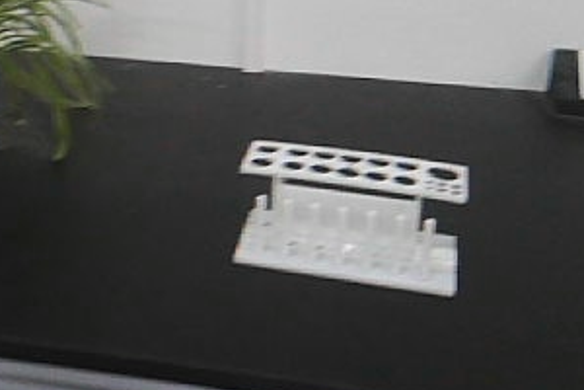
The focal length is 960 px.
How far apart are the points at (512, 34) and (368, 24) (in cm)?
20.6
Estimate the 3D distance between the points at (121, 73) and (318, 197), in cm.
60.5
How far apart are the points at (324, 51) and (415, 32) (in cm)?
13.6
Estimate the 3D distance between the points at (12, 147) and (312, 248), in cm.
45.0
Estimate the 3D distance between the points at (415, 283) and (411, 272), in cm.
1.2
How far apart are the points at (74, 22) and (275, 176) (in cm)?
65.3
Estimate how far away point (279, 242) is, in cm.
98.2
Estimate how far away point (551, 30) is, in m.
1.381
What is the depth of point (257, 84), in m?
1.445
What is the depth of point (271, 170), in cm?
97.0
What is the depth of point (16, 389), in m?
0.911
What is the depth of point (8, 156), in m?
1.214
